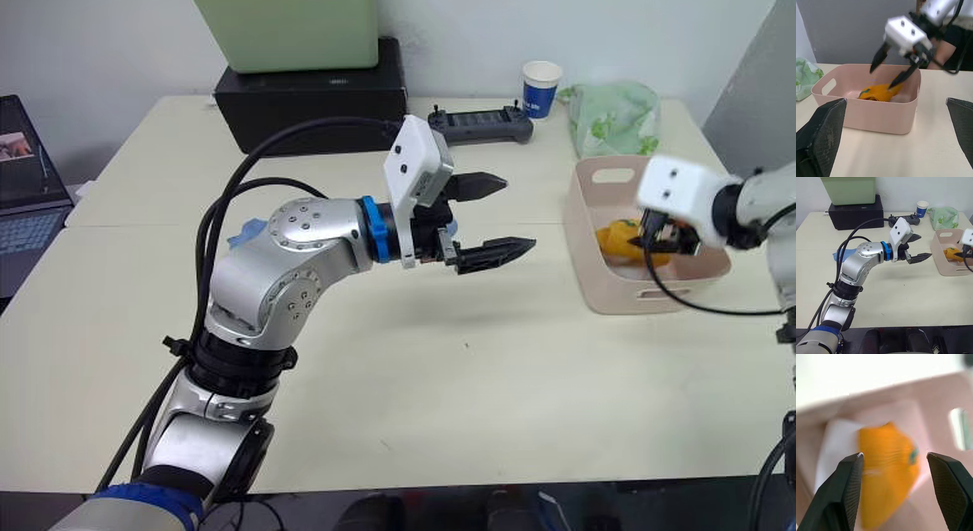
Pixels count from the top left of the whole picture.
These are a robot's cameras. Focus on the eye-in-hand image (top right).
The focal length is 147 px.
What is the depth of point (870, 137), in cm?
31.4
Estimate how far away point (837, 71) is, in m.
0.422
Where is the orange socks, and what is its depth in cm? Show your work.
Position in the image: (878, 92)
Endpoints: (860, 93), (898, 92)
Span in the image = sqrt((898 - 860)^2 + (93 - 92)^2) = 38 px
Physical span: about 10.1 cm
Depth = focal length * physical span / span in the image = 147 * 10.1 / 38 = 39.1 cm
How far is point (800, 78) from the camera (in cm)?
46.3
